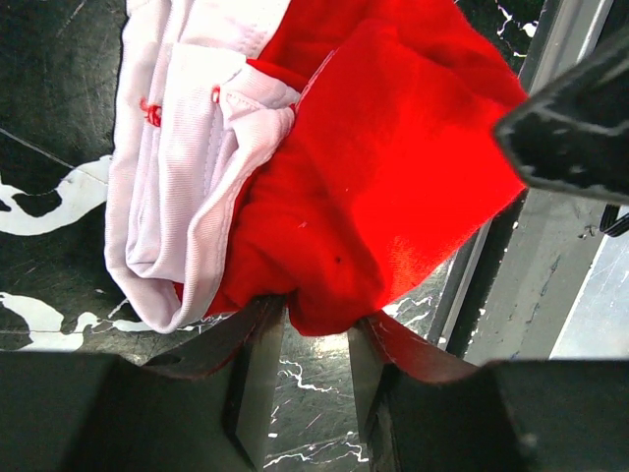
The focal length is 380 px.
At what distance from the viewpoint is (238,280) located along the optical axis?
11.0cm

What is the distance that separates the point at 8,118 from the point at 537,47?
221mm

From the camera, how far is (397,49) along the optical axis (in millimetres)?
88

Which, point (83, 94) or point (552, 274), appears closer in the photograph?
point (83, 94)

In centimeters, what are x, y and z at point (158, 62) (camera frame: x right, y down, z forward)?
(-4.1, -4.6, 9.9)

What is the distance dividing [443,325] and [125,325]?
18.7 centimetres

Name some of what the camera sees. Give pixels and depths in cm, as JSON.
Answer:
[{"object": "red fabric", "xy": [392, 177], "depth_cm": 9.3}]

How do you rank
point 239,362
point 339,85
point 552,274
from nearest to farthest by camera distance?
point 239,362 < point 339,85 < point 552,274

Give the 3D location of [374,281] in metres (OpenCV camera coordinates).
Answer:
(0.016, 0.011, 0.104)

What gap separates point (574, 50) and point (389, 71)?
17.7cm

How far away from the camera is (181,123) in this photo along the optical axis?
0.301ft

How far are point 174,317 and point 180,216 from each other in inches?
1.28

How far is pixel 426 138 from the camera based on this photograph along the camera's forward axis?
9.1 centimetres

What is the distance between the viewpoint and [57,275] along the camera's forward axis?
0.361 ft

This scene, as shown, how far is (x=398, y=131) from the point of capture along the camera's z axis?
0.296 feet

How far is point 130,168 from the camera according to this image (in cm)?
10.8

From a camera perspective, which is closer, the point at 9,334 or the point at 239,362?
the point at 239,362

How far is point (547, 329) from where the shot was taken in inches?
11.57
